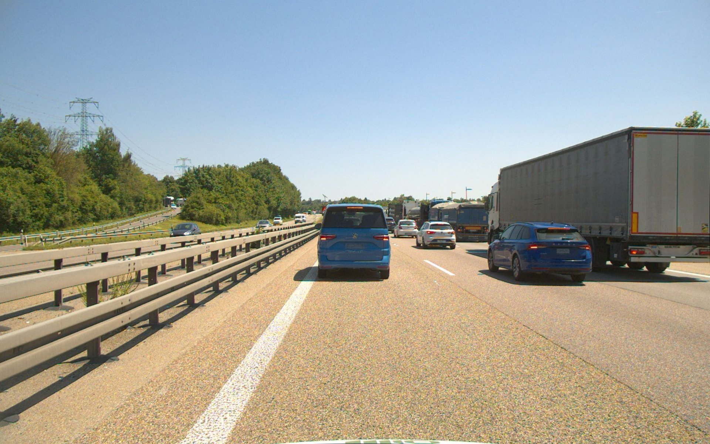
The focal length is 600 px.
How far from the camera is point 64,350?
501cm

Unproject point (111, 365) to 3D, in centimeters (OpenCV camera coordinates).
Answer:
(-261, 147, 627)

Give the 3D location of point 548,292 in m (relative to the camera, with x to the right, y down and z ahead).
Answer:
(4.10, 1.54, 13.05)

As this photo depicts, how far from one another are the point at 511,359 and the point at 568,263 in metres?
8.15

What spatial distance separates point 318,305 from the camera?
35.4 feet

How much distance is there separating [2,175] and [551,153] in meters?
60.6

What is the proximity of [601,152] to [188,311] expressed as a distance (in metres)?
13.4

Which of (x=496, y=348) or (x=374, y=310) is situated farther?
(x=374, y=310)

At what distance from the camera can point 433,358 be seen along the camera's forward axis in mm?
6665

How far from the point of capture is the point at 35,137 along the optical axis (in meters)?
79.8

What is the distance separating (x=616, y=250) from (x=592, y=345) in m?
10.6

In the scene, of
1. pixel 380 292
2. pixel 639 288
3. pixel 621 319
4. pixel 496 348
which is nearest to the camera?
pixel 496 348

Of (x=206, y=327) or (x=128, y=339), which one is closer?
(x=128, y=339)

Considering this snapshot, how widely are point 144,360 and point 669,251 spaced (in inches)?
567

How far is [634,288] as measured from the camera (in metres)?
14.2

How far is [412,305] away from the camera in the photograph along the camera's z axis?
1091 cm

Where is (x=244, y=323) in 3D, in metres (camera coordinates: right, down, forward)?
(-1.74, 1.50, 8.94)

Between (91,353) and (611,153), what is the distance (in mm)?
15312

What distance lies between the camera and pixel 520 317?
9679mm

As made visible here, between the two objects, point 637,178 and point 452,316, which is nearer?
point 452,316

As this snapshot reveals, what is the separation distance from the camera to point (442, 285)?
47.3 ft

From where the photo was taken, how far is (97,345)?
20.7 ft

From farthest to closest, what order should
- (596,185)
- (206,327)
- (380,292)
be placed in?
1. (596,185)
2. (380,292)
3. (206,327)
